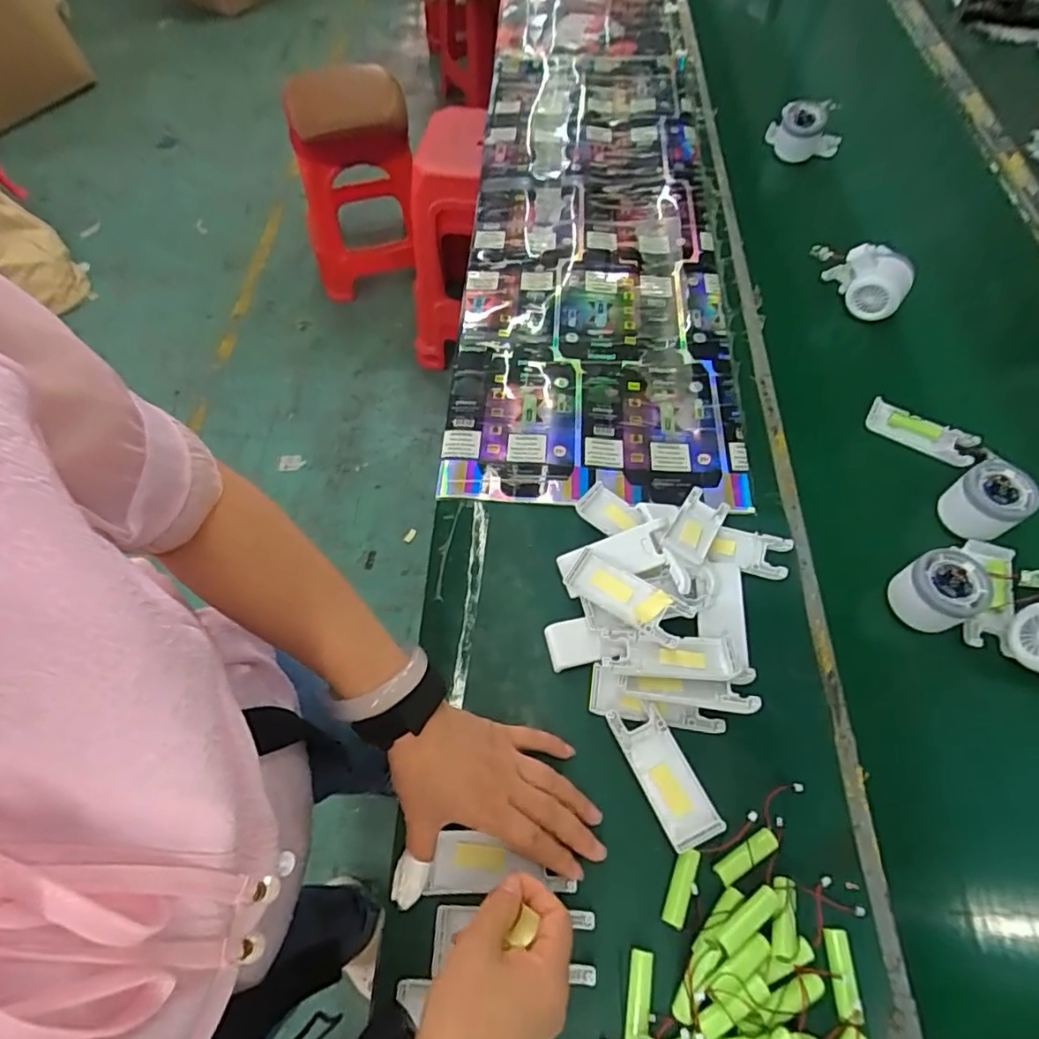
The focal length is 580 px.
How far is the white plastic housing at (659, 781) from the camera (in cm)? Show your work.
Endpoints: (614, 712), (694, 848)
Real size ≈ 12.0 cm
Size in pixels = √((694 − 614)² + (848 − 712)²) = 158 px
Depth = focal length × real size ÷ size in pixels = 580 × 12.0 ÷ 158 = 44.1 cm
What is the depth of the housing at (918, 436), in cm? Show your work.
Endpoints: (869, 410), (982, 455)
Real size ≈ 12.8 cm
Size in pixels = √((982 − 869)² + (455 − 410)²) = 122 px
Depth = focal length × real size ÷ size in pixels = 580 × 12.8 ÷ 122 = 60.9 cm
